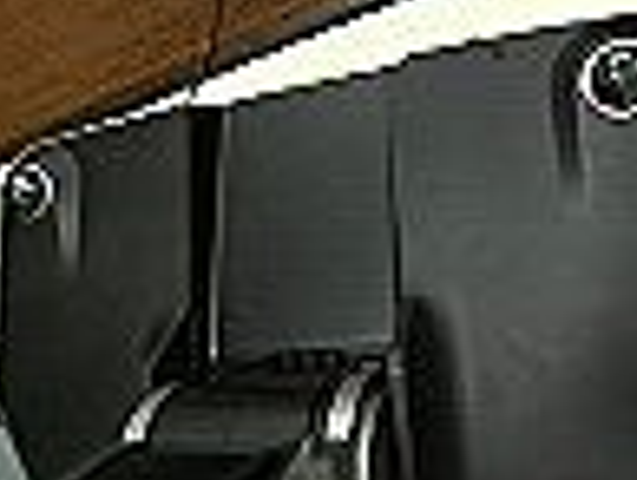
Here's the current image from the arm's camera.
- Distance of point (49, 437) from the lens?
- 22.9 in
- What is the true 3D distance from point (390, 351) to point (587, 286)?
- 5.6 in
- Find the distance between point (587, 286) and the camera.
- 15.0 in
